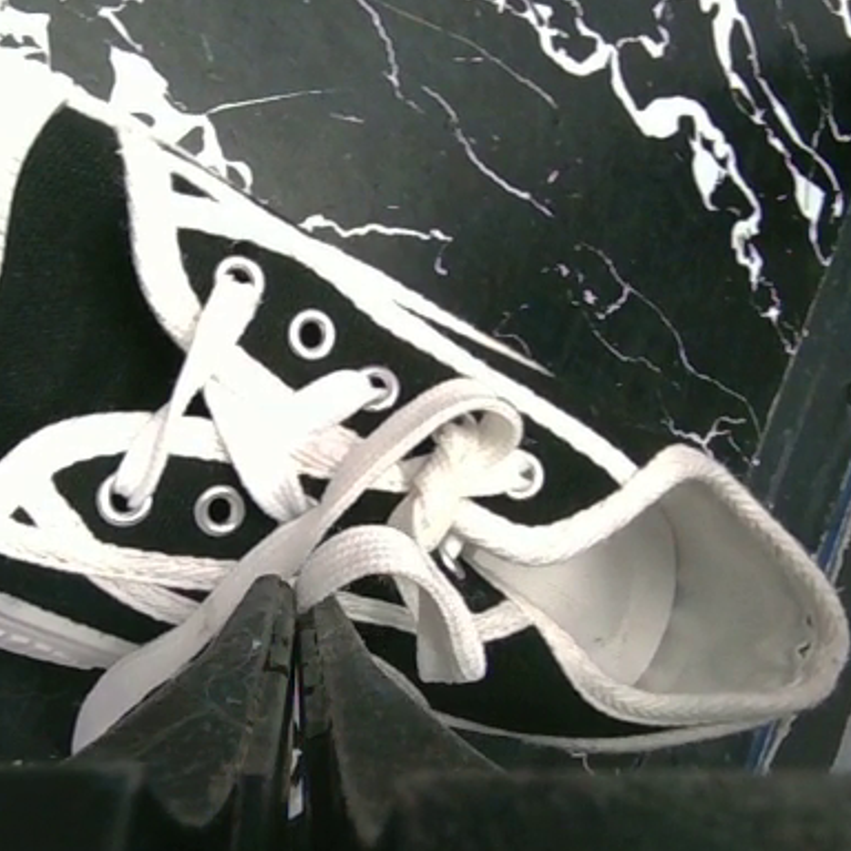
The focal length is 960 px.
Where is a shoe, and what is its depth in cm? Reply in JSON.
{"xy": [54, 397], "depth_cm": 15.1}
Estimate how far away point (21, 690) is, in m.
0.194
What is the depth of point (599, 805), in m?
0.033
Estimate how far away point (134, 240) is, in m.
0.151
